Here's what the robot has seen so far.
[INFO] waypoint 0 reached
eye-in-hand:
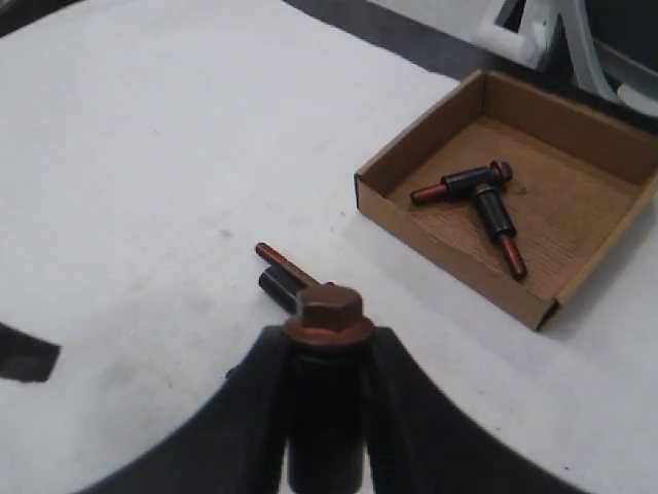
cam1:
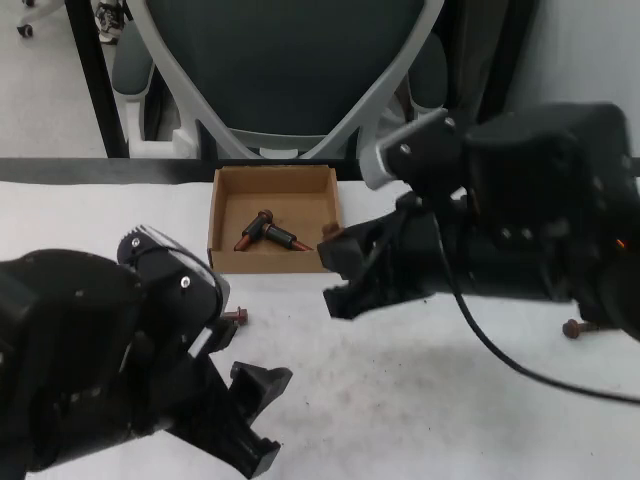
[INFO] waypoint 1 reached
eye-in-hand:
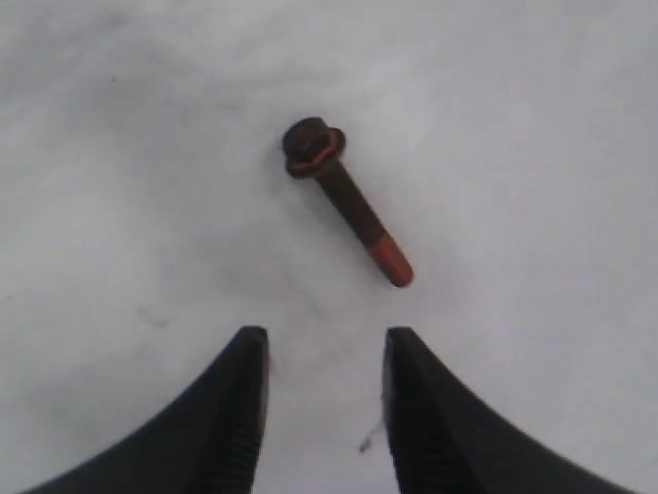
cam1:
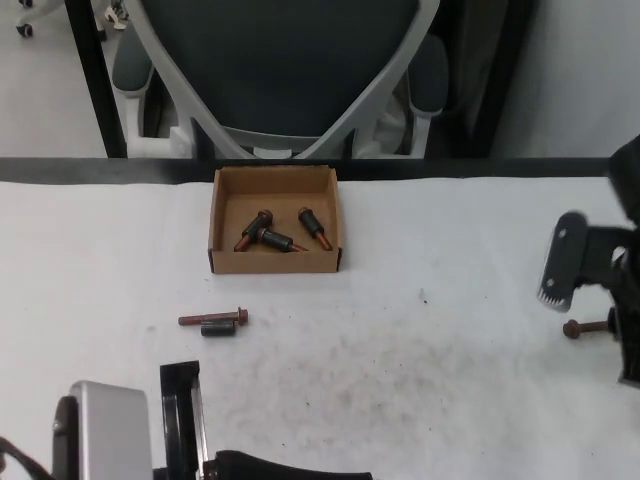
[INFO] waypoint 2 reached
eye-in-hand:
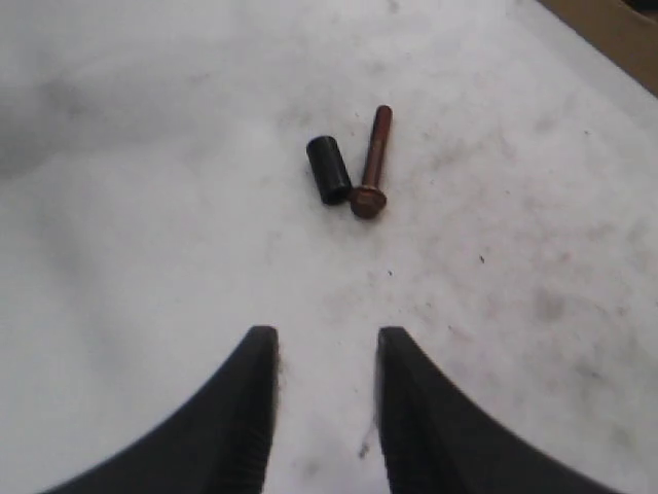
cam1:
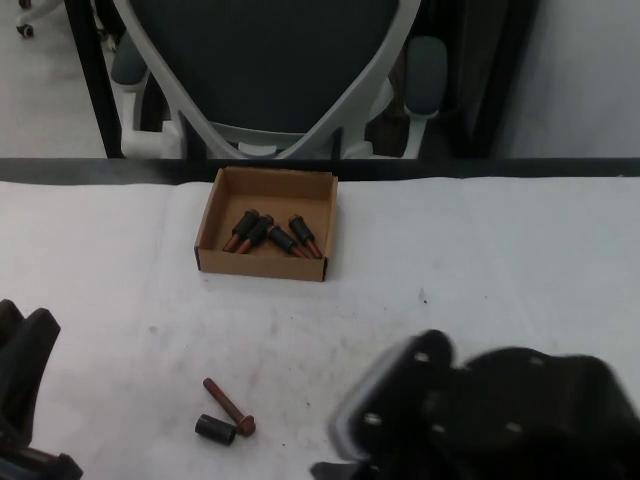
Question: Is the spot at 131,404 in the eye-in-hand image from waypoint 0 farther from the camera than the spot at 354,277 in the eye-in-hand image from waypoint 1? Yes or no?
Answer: Yes.

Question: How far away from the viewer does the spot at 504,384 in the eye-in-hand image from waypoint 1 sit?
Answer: Approx. 257 mm.

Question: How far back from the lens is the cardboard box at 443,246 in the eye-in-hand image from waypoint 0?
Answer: Approx. 314 mm.

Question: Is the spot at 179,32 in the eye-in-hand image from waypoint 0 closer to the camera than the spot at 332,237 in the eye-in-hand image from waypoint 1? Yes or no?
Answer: No.

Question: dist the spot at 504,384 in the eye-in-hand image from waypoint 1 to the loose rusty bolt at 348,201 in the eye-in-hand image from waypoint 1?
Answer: Approx. 149 mm.

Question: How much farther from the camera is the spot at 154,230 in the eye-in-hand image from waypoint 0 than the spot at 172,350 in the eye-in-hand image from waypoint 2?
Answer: 151 mm.

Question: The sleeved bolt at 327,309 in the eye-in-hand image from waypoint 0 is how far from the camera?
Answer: Approx. 105 mm.

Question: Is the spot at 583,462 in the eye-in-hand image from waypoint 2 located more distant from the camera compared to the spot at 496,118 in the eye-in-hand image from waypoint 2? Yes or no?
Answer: No.

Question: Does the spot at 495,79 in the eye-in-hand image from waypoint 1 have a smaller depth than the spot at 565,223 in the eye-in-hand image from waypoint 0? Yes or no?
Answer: Yes.

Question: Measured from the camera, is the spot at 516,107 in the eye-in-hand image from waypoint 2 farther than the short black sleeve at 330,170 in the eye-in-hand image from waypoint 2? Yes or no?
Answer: Yes.

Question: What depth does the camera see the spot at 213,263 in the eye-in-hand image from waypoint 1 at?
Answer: Approx. 168 mm.

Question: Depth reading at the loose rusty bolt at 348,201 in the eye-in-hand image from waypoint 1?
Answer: Approx. 171 mm.

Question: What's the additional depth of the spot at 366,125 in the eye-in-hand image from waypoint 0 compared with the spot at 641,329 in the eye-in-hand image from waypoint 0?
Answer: Approx. 131 mm.

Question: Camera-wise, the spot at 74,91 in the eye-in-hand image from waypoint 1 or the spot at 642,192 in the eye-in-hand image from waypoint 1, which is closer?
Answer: The spot at 74,91 in the eye-in-hand image from waypoint 1.

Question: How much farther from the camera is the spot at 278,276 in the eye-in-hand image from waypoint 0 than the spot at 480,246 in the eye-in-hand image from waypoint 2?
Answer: 72 mm.

